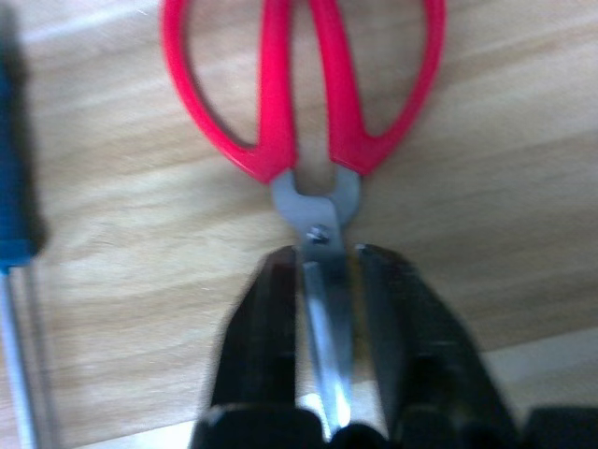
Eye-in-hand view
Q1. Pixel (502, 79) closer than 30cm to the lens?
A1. Yes.

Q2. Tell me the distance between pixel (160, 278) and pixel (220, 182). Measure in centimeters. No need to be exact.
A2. 4

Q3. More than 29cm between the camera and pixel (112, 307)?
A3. No.

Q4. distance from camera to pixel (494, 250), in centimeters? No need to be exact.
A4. 11

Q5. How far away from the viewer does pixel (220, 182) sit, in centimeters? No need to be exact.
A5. 12

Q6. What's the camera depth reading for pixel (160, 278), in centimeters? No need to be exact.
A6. 12

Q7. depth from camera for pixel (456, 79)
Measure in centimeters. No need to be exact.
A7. 12

